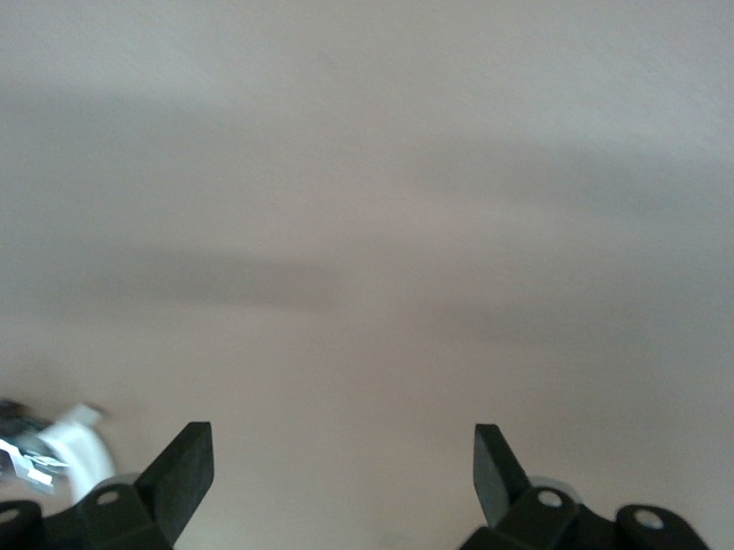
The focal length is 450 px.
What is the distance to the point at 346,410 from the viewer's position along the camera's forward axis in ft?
1.108

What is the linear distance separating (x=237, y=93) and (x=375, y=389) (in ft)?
0.718

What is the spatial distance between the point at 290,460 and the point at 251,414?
2.05 inches

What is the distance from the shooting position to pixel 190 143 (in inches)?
10.55

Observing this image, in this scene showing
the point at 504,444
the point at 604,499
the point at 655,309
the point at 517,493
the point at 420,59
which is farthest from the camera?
the point at 604,499

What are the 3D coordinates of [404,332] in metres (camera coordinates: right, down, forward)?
(0.024, 0.037, 0.313)

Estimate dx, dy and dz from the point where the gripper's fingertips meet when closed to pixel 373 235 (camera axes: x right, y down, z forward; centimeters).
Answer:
(1.2, -9.1, 12.3)

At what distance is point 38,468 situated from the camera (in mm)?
339

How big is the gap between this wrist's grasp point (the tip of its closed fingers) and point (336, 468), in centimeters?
21.4

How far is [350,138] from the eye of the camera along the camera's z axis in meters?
0.266

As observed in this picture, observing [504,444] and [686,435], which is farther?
[686,435]

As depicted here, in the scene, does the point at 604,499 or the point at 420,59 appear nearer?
the point at 420,59

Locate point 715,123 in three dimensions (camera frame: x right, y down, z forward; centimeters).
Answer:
(20.4, -9.3, 26.1)

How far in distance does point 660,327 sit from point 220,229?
1.012 feet

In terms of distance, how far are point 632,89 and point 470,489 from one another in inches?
12.30

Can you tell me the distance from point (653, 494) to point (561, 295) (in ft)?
0.684

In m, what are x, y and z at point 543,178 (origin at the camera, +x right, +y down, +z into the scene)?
(0.107, -0.063, 0.274)

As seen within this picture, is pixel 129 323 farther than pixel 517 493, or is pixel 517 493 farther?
pixel 129 323

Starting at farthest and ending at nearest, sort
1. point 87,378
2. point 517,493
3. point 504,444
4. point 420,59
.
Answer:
point 87,378 → point 420,59 → point 504,444 → point 517,493

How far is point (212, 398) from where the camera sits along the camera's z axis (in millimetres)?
335

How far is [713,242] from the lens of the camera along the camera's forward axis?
28.7 centimetres

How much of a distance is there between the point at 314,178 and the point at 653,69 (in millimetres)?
205

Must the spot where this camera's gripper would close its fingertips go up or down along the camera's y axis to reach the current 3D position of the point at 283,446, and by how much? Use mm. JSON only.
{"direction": "down", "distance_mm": 69}

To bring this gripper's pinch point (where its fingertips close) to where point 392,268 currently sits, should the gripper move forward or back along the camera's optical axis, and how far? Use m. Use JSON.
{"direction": "forward", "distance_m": 0.132}

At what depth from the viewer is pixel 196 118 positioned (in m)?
0.263

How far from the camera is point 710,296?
0.301m

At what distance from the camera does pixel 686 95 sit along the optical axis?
0.839ft
